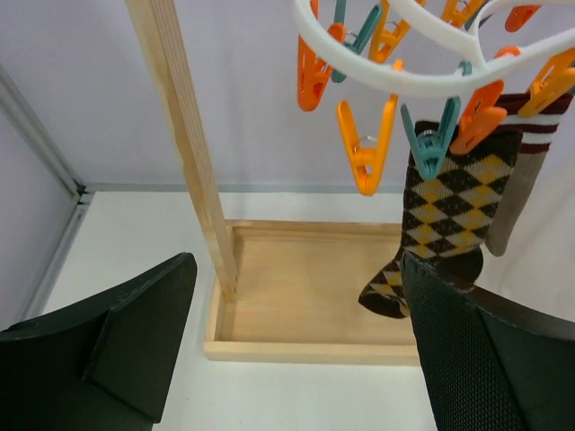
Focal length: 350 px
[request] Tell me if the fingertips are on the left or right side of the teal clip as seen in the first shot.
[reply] left
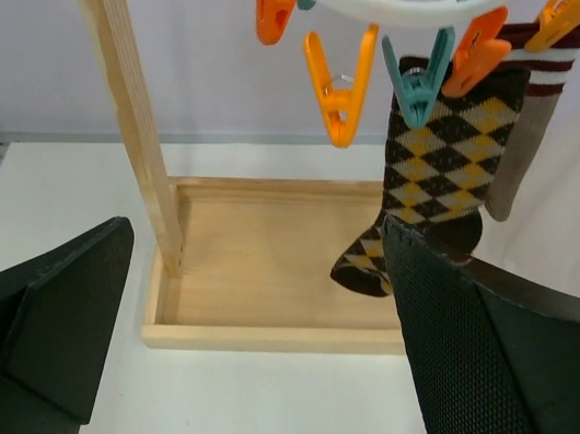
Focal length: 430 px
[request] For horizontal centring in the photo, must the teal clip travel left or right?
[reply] left
